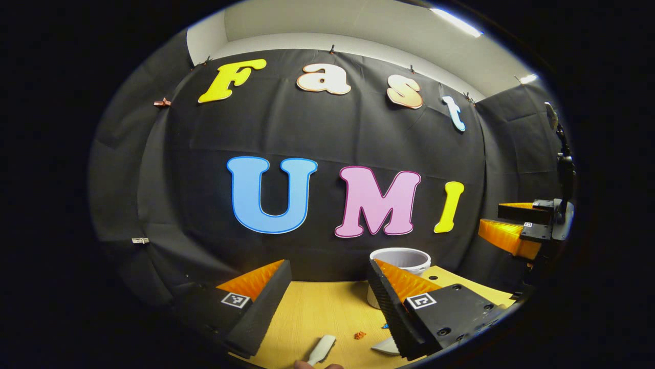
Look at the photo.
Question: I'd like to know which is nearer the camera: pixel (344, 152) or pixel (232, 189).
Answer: Pixel (232, 189)

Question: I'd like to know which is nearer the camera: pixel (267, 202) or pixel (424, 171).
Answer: Pixel (267, 202)

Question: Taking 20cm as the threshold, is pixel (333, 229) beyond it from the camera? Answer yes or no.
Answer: Yes

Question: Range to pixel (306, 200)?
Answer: 53.5cm

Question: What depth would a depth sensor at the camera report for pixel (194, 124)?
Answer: 44.3cm

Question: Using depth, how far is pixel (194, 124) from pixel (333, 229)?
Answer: 72.6cm

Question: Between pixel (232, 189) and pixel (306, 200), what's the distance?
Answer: 25.6cm

